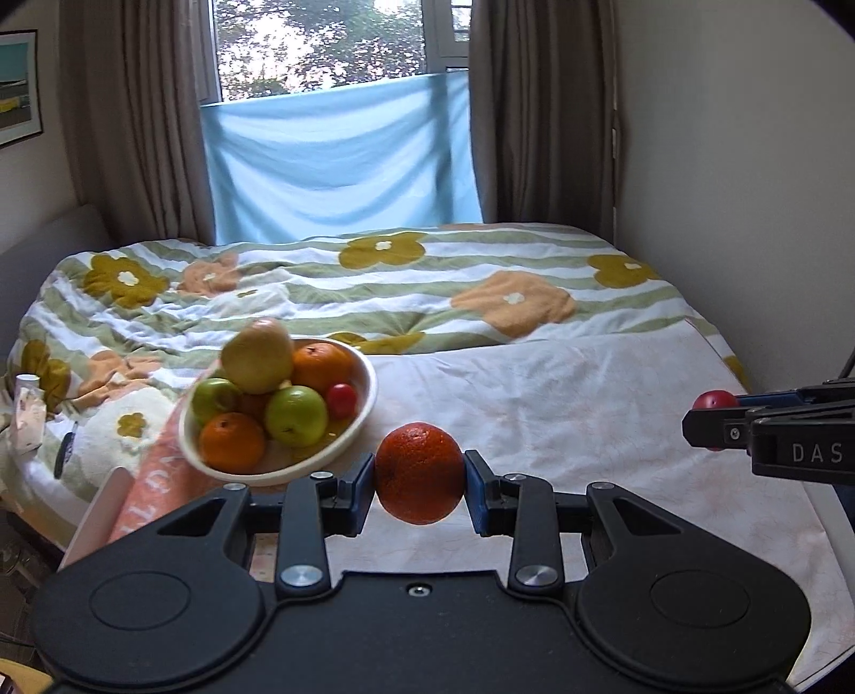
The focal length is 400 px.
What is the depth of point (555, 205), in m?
1.418
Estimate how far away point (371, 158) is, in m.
1.435
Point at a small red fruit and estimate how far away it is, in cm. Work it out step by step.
Position in the image: (340, 399)
Opposite edges: (337, 383), (346, 417)
Apparent size = √((346 - 337)² + (417 - 383)²) = 35 px
Actual size ≈ 3.2 cm
Depth = focal length × actual size / apparent size = 400 × 3.2 / 35 = 36.6 cm
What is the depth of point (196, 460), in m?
0.295
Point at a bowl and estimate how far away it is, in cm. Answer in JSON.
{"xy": [274, 454], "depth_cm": 32.8}
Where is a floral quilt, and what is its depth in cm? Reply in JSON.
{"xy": [120, 329], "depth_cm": 90.0}
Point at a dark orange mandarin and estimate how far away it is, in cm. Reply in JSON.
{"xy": [420, 471], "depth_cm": 13.2}
